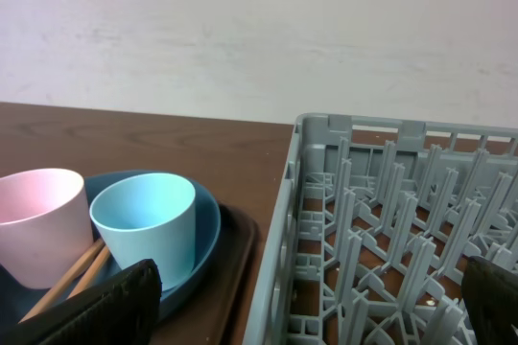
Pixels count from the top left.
How long is a straight line from the fingertips to the pink cup at <45, 225>?
=> Roughly 23.2 centimeters
Right or left: which way to slide the gripper toward the brown tray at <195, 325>?
=> Left
how far ahead along the gripper direction is the brown tray
=> Roughly 10.1 centimeters
Figure out the distance from the fingertips to the light blue cup at <141, 210>.
=> Roughly 23.5 centimeters
